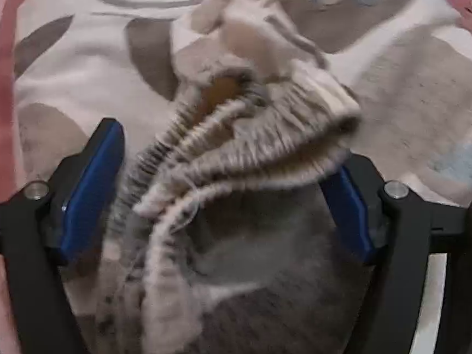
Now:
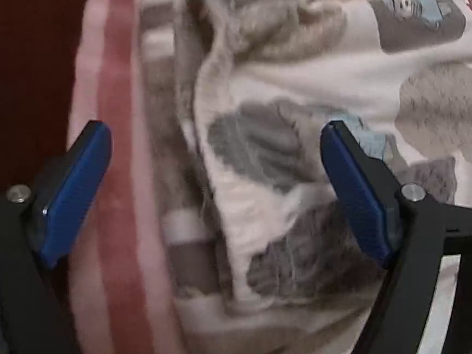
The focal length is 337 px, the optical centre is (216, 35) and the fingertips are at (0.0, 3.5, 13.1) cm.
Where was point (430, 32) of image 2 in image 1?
[370, 7]
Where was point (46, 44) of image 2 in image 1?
out of view
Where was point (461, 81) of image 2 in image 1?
[420, 56]
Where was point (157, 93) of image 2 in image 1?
[32, 148]
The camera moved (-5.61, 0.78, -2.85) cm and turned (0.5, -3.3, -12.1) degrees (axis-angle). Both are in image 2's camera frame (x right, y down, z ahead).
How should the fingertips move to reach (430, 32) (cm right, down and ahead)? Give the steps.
Match in image 1: (370, 7)
Lens distortion: too large to triangulate
Depth by eye ≈ 20.9 cm
Right of the camera ≈ 15.5 cm
Down from the camera ≈ -0.3 cm
Offset = (right, down, depth) - fingertips = (15.5, -0.3, 20.9) - (0.0, 3.5, 13.1) = (15.5, -3.8, 7.8) cm
Would the fingertips close on that exact spot? no
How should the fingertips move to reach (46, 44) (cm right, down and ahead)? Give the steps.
Match in image 1: out of view, so can't triangulate
Depth by eye ≈ 17.3 cm
Right of the camera ≈ -9.7 cm
Down from the camera ≈ 0.5 cm
Offset = (right, down, depth) - fingertips = (-9.7, 0.5, 17.3) - (0.0, 3.5, 13.1) = (-9.7, -3.0, 4.2) cm
Would the fingertips close on that exact spot? no
